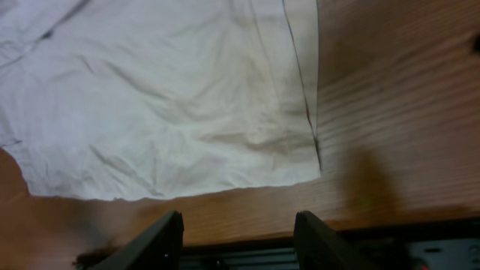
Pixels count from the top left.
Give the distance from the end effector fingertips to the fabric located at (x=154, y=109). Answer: 0.233m
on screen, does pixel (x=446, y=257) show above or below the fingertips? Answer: below
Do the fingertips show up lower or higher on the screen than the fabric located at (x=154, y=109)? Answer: lower
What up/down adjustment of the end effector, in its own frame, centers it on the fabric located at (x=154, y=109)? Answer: down: 0.025m
